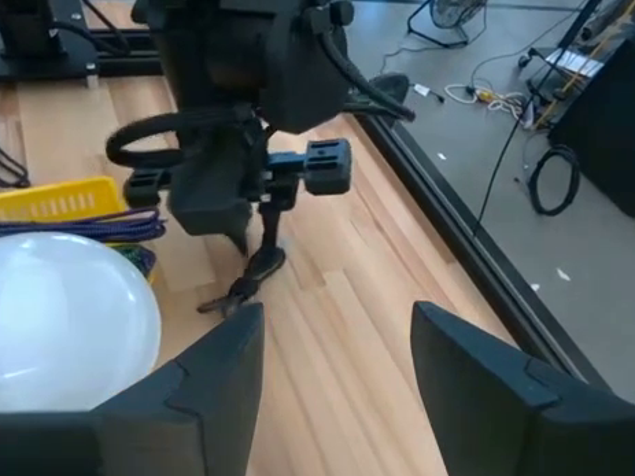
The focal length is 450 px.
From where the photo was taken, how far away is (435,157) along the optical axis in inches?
83.99

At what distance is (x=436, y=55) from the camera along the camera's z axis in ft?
9.314

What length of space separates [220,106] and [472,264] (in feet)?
1.035

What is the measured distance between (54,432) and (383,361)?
1.209 feet

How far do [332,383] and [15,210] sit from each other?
0.281 meters

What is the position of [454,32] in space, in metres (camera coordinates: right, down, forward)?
(0.941, -1.413, 3.102)

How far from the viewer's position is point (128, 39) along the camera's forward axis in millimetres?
553

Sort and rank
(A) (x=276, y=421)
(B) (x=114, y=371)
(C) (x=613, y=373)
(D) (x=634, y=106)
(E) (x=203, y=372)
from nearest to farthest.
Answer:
1. (E) (x=203, y=372)
2. (B) (x=114, y=371)
3. (A) (x=276, y=421)
4. (C) (x=613, y=373)
5. (D) (x=634, y=106)

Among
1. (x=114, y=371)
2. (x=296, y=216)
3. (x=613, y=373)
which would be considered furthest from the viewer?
(x=613, y=373)

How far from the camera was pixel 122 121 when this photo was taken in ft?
1.585

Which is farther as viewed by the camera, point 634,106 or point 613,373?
point 634,106

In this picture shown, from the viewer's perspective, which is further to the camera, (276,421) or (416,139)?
(416,139)

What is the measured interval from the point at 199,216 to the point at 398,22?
3.156m

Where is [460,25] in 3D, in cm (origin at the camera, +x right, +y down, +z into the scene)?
(98.8, -147.3, 313.1)

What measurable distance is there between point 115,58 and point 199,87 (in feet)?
1.072

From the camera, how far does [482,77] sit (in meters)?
2.791

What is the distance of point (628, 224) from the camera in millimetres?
2187

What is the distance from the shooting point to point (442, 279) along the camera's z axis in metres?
0.460

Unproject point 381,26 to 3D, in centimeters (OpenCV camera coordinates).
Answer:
(41.5, -136.5, 290.6)

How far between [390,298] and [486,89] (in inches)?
103.20

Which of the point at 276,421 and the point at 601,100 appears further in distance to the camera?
the point at 601,100

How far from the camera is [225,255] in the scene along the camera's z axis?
0.408m

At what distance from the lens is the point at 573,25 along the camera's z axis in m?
2.798
